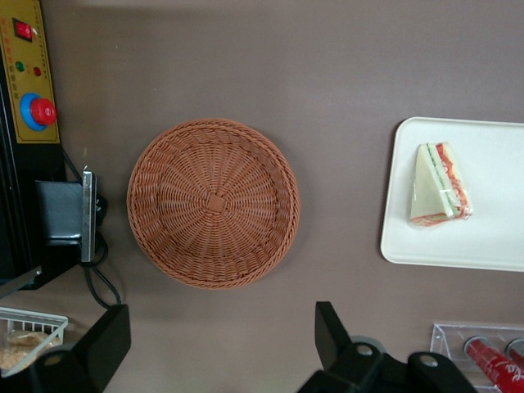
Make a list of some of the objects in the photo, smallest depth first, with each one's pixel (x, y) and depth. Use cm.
1. wrapped sandwich: [440, 195]; 49.7 cm
2. red soda can: [502, 371]; 53.7 cm
3. white rectangular tray: [490, 155]; 55.5 cm
4. round wicker basket: [213, 203]; 57.8 cm
5. clear plastic bin: [448, 340]; 62.5 cm
6. white plastic basket: [11, 319]; 64.1 cm
7. packaged bread: [19, 344]; 64.5 cm

